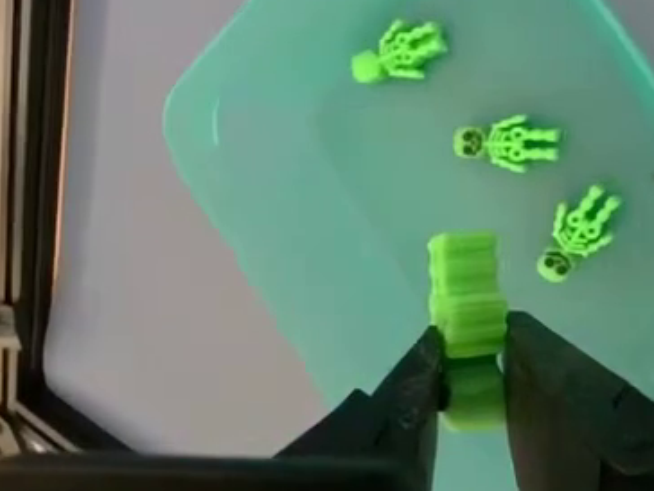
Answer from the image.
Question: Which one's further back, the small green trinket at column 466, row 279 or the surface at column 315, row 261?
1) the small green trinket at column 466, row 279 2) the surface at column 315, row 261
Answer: 2) the surface at column 315, row 261

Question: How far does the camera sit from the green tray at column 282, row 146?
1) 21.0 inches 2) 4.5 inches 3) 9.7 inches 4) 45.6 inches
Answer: 3) 9.7 inches

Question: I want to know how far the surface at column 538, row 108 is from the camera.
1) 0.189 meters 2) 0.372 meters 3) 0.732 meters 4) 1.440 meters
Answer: 1) 0.189 meters

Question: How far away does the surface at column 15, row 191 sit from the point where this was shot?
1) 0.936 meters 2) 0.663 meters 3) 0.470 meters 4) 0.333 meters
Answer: 4) 0.333 meters

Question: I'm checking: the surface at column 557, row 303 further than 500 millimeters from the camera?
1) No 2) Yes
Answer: 1) No

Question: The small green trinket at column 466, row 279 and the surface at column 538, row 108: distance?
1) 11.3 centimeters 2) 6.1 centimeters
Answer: 1) 11.3 centimeters

